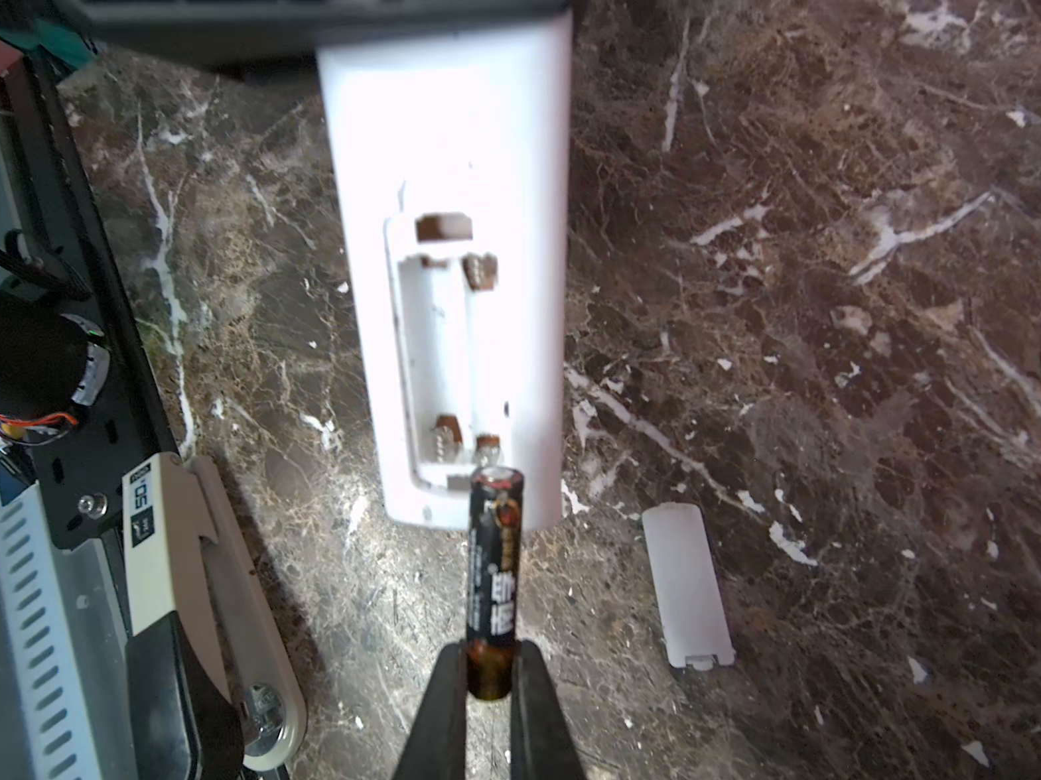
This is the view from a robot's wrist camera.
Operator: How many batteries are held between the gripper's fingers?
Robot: One battery
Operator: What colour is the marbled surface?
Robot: The marbled surface is dark brown with white veins.
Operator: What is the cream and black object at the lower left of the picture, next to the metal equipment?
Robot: A stapler
Operator: From the image, estimate how long the battery near x=491, y=578 really is. In mm, please.
Robot: 43
